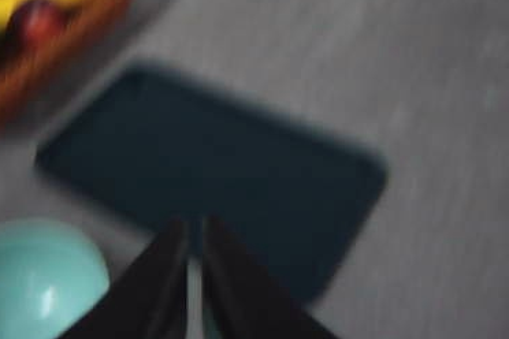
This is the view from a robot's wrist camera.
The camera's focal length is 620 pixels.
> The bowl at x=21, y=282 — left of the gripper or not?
yes
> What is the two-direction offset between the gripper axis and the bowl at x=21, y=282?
left by 12.1 centimeters / down by 21.5 centimeters
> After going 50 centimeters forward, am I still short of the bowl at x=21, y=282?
no
